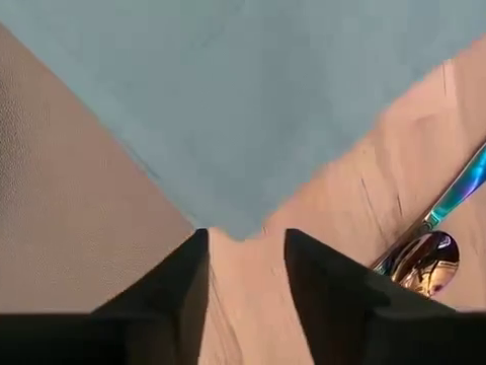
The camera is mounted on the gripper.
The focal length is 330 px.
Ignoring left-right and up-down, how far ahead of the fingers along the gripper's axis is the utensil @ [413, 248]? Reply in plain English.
In the gripper's forward direction, the gap from the tips to the utensil @ [413, 248] measures 9.0 centimetres.
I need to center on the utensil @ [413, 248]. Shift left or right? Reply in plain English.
Relative to my fingers, the utensil @ [413, 248] is on my right.
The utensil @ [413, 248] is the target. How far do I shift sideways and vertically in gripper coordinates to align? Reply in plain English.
The alignment correction needed for the utensil @ [413, 248] in the end effector's frame is 11.9 centimetres to the right and 5.8 centimetres down.
